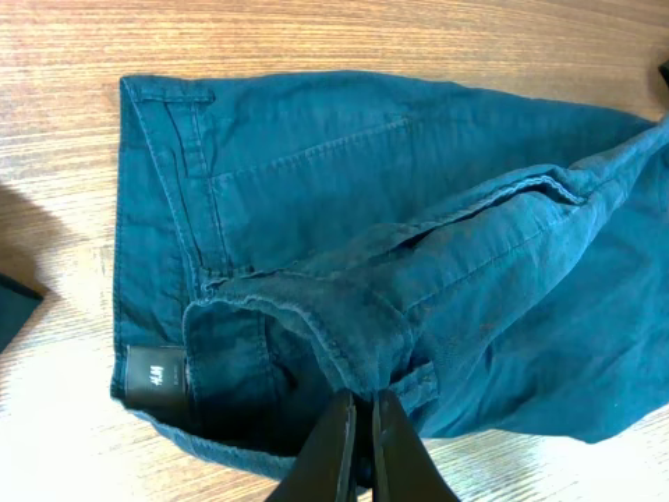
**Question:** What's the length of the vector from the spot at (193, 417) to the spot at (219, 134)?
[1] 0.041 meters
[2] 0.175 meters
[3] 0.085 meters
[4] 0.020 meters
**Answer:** [2]

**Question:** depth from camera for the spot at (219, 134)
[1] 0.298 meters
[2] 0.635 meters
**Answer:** [1]

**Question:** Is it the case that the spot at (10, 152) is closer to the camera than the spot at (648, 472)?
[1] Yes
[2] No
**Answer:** [1]

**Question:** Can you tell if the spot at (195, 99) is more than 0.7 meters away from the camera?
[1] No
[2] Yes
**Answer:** [1]

